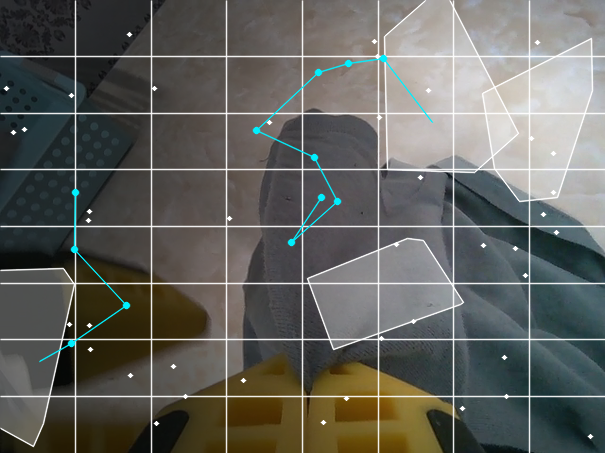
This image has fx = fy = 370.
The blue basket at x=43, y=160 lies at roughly 36.5 cm from the camera.
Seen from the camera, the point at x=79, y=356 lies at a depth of 15.7 cm.
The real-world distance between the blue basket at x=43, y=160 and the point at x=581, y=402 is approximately 47.4 cm.
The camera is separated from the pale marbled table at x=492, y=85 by 33.4 cm.
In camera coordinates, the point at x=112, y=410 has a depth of 33.7 cm.
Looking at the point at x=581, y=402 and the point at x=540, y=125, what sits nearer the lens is the point at x=581, y=402.
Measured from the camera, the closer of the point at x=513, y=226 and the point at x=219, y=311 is the point at x=513, y=226.
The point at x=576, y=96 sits 30.8 cm from the camera.
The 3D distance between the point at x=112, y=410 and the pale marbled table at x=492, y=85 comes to 45.6 cm.
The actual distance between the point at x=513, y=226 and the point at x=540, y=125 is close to 9.7 cm.
